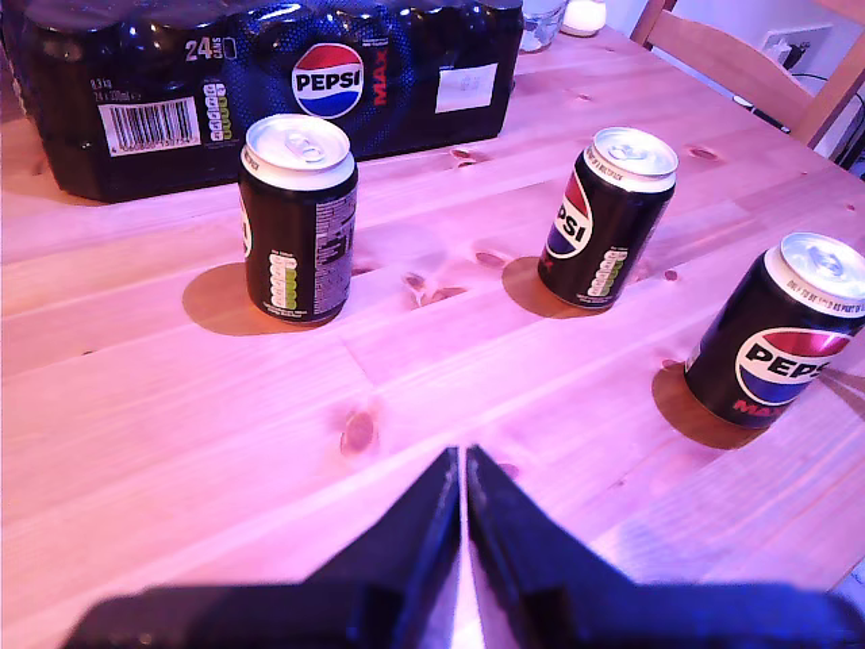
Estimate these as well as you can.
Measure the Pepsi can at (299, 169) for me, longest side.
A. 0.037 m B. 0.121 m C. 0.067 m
B.
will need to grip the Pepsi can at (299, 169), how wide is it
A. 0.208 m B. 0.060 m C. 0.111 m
B.
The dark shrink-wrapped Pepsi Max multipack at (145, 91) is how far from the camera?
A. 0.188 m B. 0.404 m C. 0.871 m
B.
